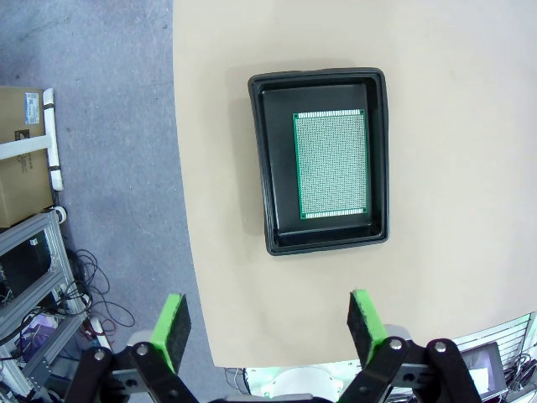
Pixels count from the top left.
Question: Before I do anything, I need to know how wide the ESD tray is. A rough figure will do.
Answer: I'd say 5 inches.

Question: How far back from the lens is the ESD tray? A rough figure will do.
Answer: Around 13 inches.

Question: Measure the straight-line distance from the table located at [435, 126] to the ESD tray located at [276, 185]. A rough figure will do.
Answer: My estimate is 8 inches.

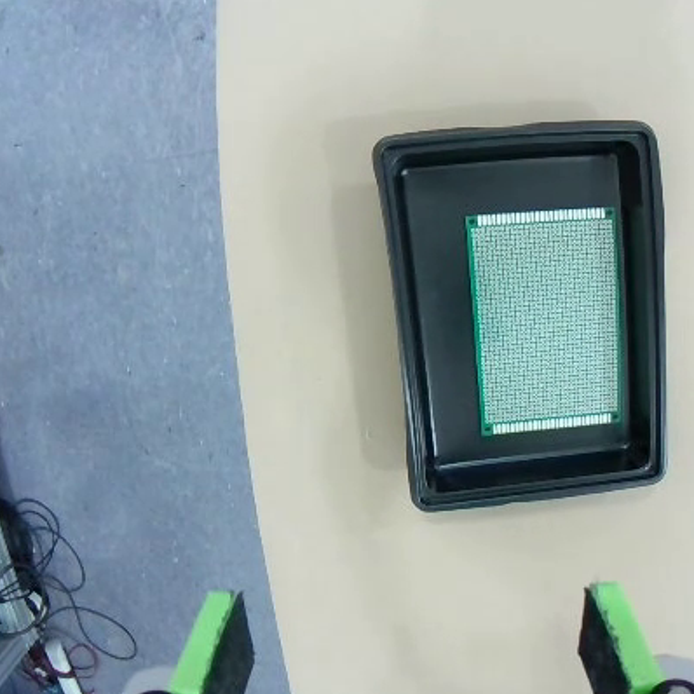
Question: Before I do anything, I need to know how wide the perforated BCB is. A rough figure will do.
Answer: I'd say 3 inches.

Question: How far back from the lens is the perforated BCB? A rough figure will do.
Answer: Around 13 inches.

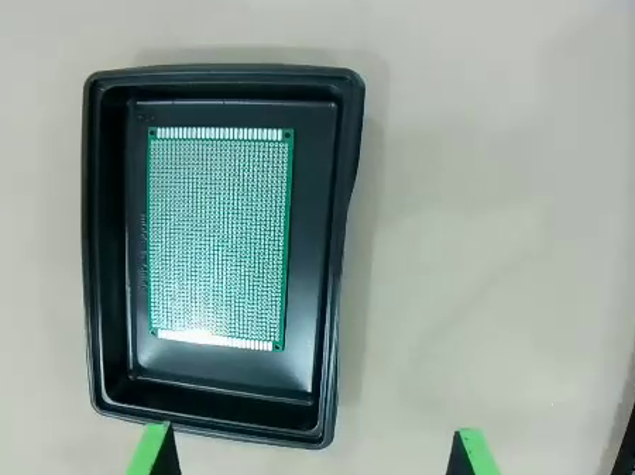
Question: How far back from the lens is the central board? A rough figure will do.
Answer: Around 10 inches.

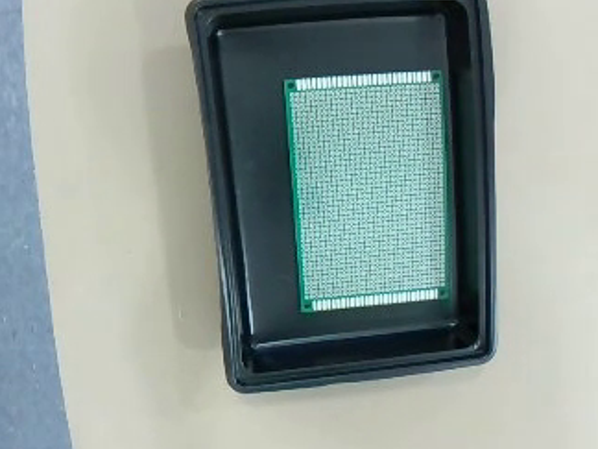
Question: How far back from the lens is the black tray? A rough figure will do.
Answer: Around 13 inches.

